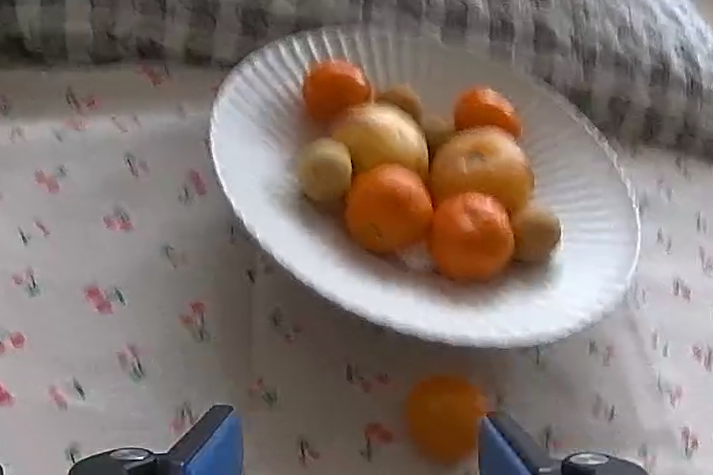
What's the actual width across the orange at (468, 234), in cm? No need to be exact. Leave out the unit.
4
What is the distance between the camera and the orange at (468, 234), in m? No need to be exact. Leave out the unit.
0.30
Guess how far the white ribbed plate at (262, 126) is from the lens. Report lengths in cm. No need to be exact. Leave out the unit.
34
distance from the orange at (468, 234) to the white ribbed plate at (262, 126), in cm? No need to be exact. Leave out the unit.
11
